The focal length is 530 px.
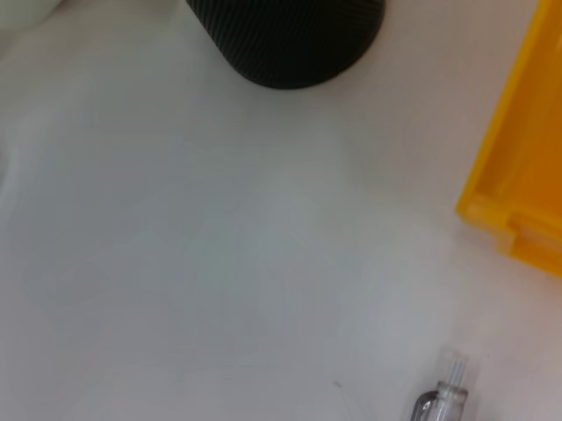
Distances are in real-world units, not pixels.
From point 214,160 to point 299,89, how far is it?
0.049 meters

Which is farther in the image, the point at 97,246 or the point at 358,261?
the point at 97,246

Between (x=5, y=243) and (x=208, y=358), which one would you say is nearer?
(x=208, y=358)

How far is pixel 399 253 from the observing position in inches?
8.31

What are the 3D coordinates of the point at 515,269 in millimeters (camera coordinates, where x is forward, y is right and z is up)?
(200, 86, -22)

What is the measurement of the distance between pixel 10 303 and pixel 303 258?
13.8cm

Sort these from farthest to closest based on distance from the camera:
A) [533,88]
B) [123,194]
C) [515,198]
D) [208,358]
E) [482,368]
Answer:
[123,194]
[208,358]
[482,368]
[515,198]
[533,88]

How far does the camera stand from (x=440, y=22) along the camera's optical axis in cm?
22.9

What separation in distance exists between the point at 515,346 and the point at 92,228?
0.184 m

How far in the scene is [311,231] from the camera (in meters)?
0.221

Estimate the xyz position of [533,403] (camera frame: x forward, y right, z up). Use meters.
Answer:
(0.189, 0.087, -0.068)

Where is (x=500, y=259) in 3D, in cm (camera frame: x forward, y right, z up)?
(20.2, 8.1, -1.8)

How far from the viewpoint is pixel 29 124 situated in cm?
26.5

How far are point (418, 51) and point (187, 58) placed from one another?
10.6 cm

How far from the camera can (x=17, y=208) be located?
25.6cm

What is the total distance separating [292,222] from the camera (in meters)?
0.224

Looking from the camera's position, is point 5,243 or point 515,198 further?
point 5,243

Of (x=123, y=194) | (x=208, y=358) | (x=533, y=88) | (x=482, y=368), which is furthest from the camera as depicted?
(x=123, y=194)

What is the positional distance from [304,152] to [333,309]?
6.8 cm

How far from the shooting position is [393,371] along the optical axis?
20.2 centimetres

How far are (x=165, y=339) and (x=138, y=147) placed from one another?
89mm

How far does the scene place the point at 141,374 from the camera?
0.224 meters

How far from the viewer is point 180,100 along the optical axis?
0.249m
